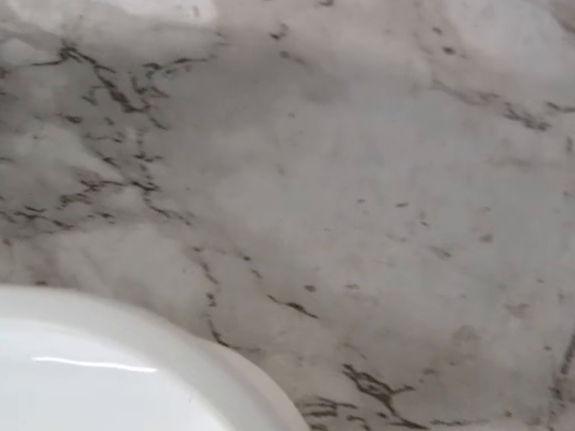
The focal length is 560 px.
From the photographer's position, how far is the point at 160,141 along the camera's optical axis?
0.149 meters

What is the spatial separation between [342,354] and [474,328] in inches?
1.26

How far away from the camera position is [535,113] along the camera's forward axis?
0.435 ft

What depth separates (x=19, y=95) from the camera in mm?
157

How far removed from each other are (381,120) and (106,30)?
0.073m

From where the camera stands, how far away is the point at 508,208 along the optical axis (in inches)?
5.15

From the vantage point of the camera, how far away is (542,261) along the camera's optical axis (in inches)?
5.02

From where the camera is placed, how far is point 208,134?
0.147 m

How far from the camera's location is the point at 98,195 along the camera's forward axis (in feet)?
0.491

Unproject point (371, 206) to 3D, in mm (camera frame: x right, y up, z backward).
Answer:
(21, 1, -137)

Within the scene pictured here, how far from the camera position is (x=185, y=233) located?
14.4 cm

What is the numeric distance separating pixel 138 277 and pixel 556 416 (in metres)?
0.106

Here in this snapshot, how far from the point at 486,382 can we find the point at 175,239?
0.083 m

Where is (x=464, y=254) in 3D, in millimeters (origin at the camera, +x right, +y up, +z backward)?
(43, -9, -131)

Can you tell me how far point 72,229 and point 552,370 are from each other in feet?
0.402

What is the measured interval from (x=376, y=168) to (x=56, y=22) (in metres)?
0.090

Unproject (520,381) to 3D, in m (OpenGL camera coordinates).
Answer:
(0.055, -0.037, -0.124)

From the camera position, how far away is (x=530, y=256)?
0.128m
